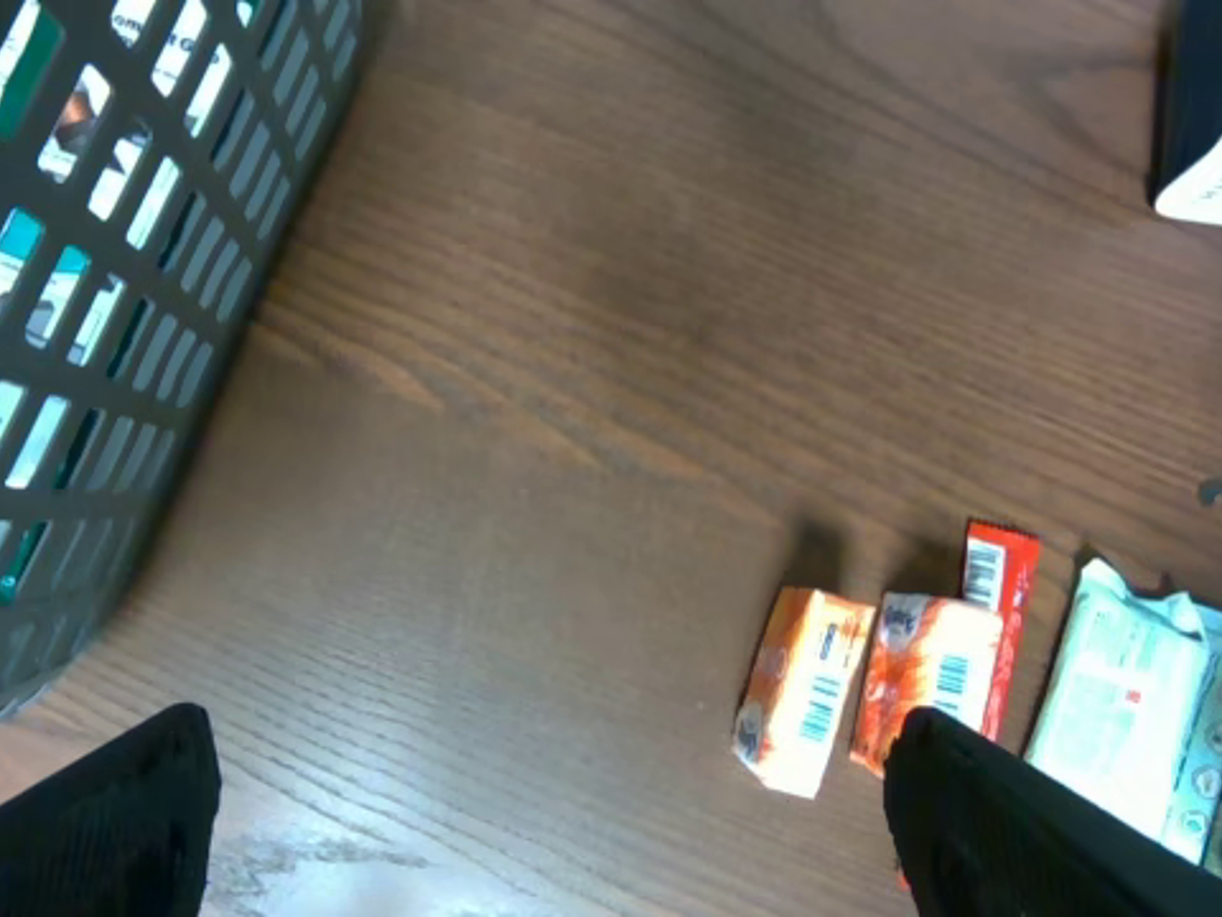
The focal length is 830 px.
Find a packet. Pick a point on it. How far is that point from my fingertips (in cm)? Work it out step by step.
Where the fingertips would meet: pixel (537, 753), depth ≈ 9.5 cm
Packet: pixel (813, 640), depth ≈ 30.8 cm
Ahead = object depth - fingertip depth = 30.8 - 9.5 = 21.3 cm
Right of the fingertips ≈ 10.1 cm
Down from the fingertips ≈ 3.4 cm
Straight-line distance = sqrt(ahead^2 + right^2 + down^2) = sqrt(21.3^2 + 10.1^2 + 3.4^2) = 23.8 cm
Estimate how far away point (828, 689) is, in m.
0.306
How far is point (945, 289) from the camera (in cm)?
37.8
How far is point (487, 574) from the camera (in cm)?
36.1
